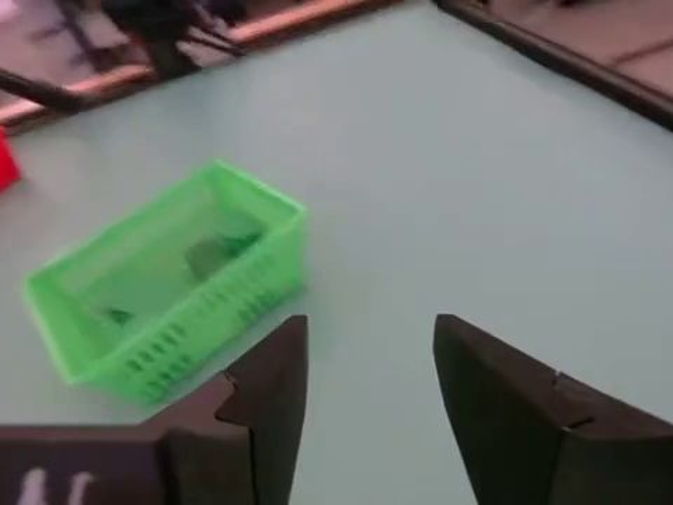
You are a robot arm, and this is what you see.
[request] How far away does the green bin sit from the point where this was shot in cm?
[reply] 30.6 centimeters
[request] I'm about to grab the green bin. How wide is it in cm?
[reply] 14.8 centimeters
